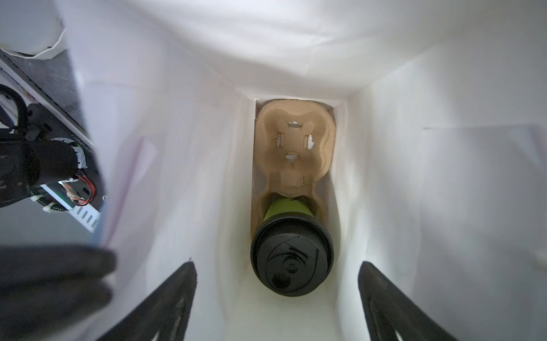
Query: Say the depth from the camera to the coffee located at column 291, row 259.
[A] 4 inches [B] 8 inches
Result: [B]
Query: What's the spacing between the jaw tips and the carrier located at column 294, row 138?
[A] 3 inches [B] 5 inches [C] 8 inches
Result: [C]
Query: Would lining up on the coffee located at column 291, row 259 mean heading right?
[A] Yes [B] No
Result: [A]
